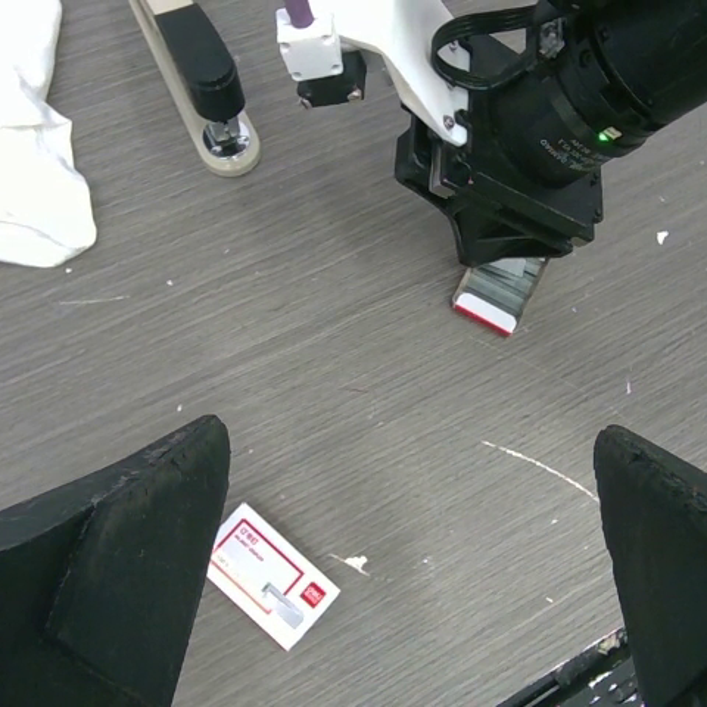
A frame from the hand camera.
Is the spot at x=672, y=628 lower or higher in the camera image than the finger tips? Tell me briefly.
In the camera image, the spot at x=672, y=628 appears lower than the finger tips.
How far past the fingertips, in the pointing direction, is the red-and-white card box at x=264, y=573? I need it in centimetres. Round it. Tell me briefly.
I'd say 4 centimetres.
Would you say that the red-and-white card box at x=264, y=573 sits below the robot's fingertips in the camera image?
Yes.
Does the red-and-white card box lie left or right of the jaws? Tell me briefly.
Left, I think.
